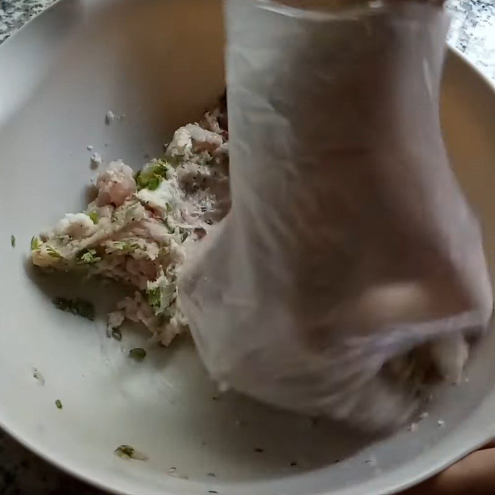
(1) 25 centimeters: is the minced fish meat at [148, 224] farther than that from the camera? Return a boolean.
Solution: True
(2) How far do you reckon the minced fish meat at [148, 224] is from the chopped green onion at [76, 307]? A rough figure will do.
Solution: 5 centimeters
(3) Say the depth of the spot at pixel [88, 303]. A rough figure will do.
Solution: 50 centimeters
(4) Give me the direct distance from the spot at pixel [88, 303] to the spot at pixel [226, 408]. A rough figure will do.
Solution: 8 centimeters
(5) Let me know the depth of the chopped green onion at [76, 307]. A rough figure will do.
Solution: 50 centimeters
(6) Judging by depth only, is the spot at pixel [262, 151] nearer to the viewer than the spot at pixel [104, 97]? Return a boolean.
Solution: True
